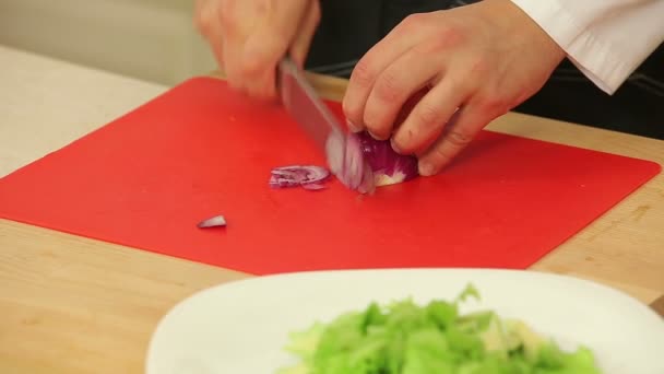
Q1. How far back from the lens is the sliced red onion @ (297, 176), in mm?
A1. 1582 millimeters

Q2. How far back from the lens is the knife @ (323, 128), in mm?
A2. 1629 millimeters

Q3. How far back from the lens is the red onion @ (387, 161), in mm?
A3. 1596 millimeters

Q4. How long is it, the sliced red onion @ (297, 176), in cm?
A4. 5.6 centimeters

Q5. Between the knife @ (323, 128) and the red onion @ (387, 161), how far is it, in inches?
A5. 3.0 inches

